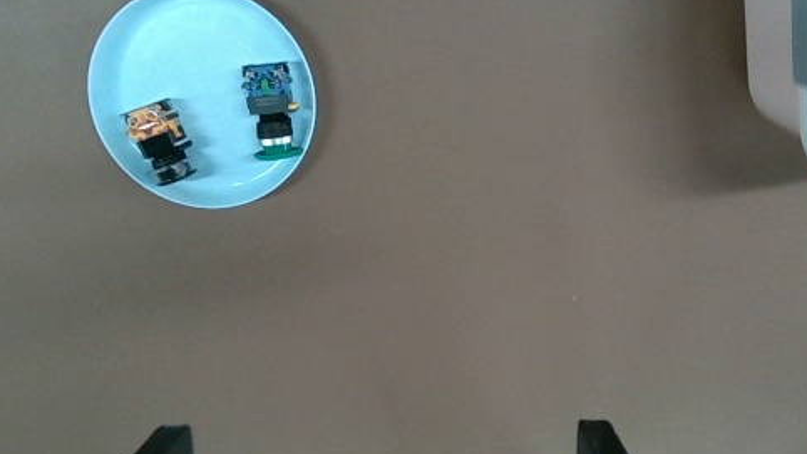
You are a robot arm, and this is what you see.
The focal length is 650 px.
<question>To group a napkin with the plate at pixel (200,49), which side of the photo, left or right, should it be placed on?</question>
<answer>left</answer>
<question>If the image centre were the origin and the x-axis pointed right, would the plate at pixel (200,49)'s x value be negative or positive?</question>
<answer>negative</answer>
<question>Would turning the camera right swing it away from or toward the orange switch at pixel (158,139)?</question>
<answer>away from</answer>
